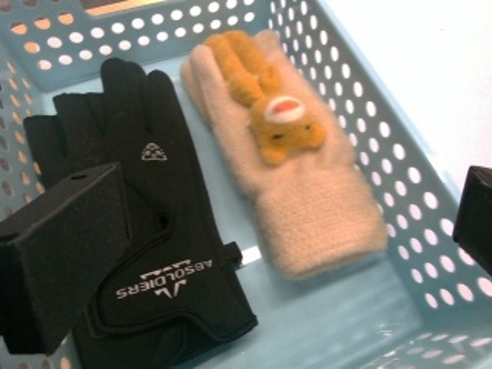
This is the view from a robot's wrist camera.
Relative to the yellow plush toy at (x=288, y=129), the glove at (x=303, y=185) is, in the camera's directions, 0.009 m to the right, 0.032 m down and 0.000 m forward.
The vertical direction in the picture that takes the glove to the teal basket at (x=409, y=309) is down.
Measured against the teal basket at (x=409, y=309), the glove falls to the left in the image.
